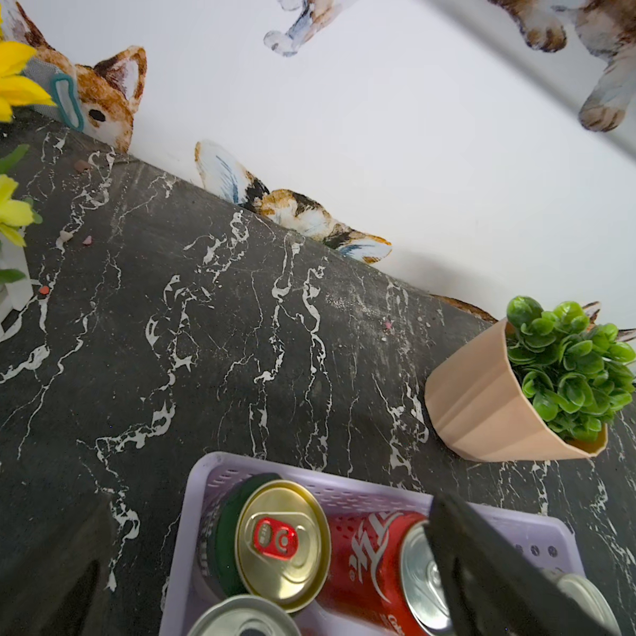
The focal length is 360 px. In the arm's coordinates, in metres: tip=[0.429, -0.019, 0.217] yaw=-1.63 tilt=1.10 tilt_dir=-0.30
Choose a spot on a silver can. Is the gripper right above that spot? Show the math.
Silver can: pixel (244, 615)
Where the gripper would land: (174, 535)
Offset right in the image ≈ 0.022 m
Offset up in the image ≈ -0.029 m
Image right, in the arm's axes = (cos(yaw), sin(yaw)) = (cos(-1.63), sin(-1.63)) = (-0.059, -0.998)
Image up, in the arm's axes = (-sin(yaw), cos(yaw)) = (0.998, -0.059)
Move = offset right · image right + offset up · image up = 0.022 · (-0.059, -0.998) + (-0.029) · (0.998, -0.059) = (-0.030, -0.020) m
Goal = tip + move = (0.429, -0.019) + (-0.030, -0.020) = (0.399, -0.039) m
Length of the move = √((-0.030)² + (-0.020)²) = 0.036 m
Lined up (within 0.02 m)? 0.036 ≥ 0.02, so no
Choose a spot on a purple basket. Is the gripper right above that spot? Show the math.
Purple basket: pixel (540, 535)
Where the gripper would land: (174, 535)
Offset right in the image ≈ 0.330 m
Offset up in the image ≈ 0.007 m
Image right, in the arm's axes = (cos(yaw), sin(yaw)) = (cos(-1.63), sin(-1.63)) = (-0.059, -0.998)
Image up, in the arm's axes = (-sin(yaw), cos(yaw)) = (0.998, -0.059)
Move = offset right · image right + offset up · image up = 0.330 · (-0.059, -0.998) + 0.007 · (0.998, -0.059) = (-0.012, -0.330) m
Goal = tip + move = (0.429, -0.019) + (-0.012, -0.330) = (0.417, -0.349) m
Length of the move = √((-0.012)² + (-0.330)²) = 0.330 m
Lined up (within 0.02 m)? 0.330 ≥ 0.02, so no
